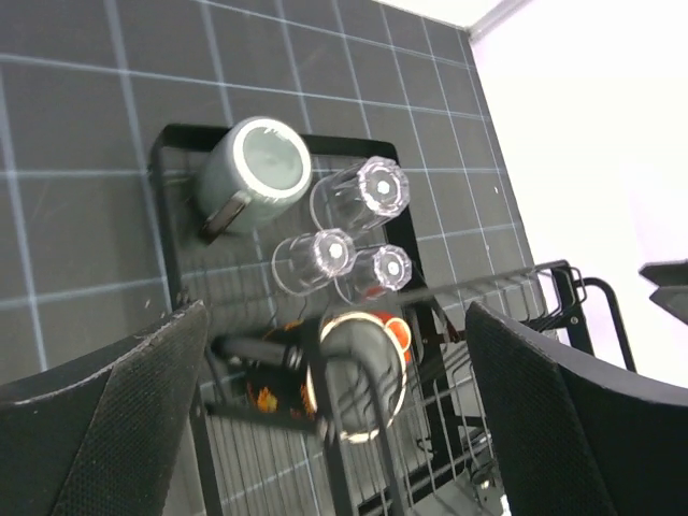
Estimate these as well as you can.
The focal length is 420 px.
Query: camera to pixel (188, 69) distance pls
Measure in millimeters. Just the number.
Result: 467
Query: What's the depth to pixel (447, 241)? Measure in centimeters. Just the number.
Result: 66.3
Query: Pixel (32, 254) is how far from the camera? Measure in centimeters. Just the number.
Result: 34.4
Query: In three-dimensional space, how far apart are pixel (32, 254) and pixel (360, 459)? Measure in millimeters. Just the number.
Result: 387
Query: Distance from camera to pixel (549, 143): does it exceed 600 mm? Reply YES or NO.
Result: YES.
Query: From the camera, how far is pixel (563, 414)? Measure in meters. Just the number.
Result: 0.086
